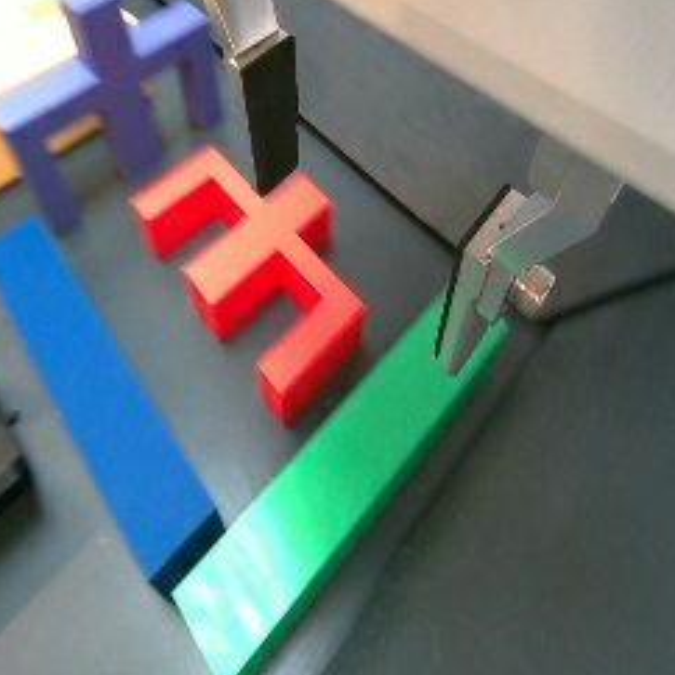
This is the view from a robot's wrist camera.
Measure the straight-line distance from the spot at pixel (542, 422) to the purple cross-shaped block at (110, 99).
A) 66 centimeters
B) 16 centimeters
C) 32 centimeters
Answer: C
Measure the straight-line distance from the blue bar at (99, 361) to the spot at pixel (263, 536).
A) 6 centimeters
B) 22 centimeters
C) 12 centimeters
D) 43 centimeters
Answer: C
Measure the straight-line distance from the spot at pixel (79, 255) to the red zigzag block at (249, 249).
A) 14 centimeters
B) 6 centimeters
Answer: A
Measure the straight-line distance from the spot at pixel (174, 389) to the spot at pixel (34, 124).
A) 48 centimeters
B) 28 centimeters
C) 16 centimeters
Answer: C
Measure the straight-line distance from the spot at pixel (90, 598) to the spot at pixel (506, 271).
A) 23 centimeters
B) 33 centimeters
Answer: A
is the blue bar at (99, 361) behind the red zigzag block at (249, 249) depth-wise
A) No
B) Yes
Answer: A
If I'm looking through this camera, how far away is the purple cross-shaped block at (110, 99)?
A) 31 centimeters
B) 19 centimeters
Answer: A
